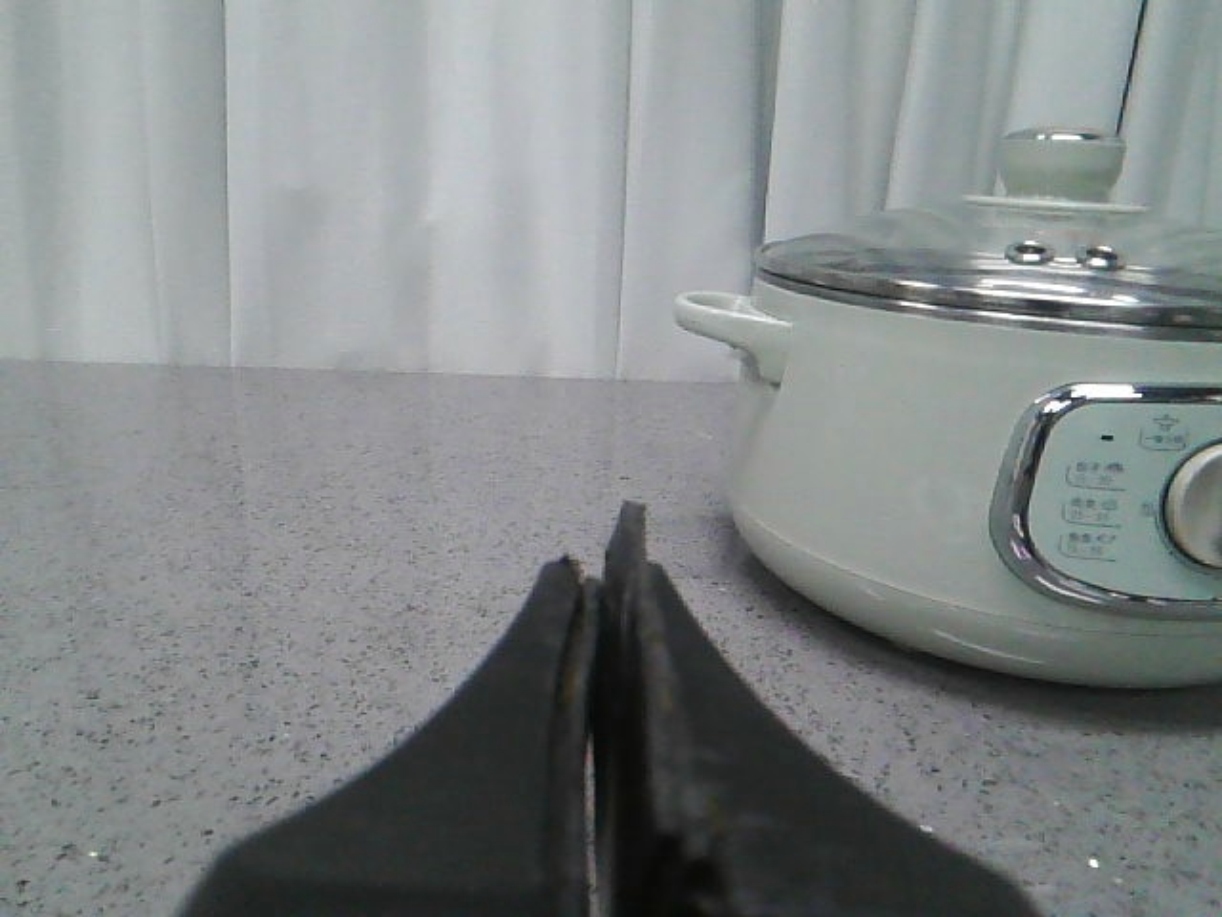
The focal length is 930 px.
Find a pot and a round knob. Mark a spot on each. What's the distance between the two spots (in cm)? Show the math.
Pot: pixel (978, 469), depth ≈ 30.3 cm
Round knob: pixel (1194, 495), depth ≈ 27.8 cm
Offset across the image ≈ 5.4 cm
Depth offset = 30.3 − 27.8 = 2.5 cm
Straight-line distance = √(offset across the image² + depth offset²) = √(5.4² + 2.5²) = 6.0 cm
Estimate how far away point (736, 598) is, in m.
0.393
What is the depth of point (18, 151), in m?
0.718
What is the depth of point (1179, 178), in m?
0.793
